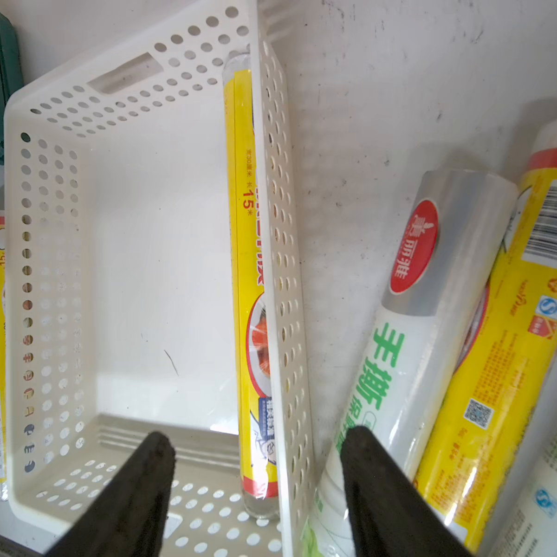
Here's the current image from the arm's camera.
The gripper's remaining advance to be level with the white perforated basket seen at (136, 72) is 0.240 m.
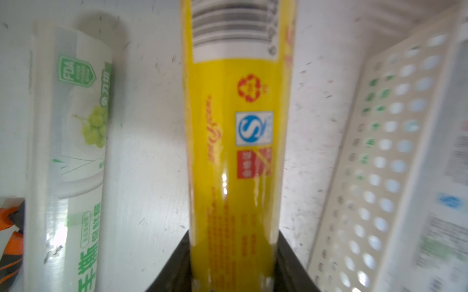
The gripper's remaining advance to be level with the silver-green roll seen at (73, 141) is 0.051 m.
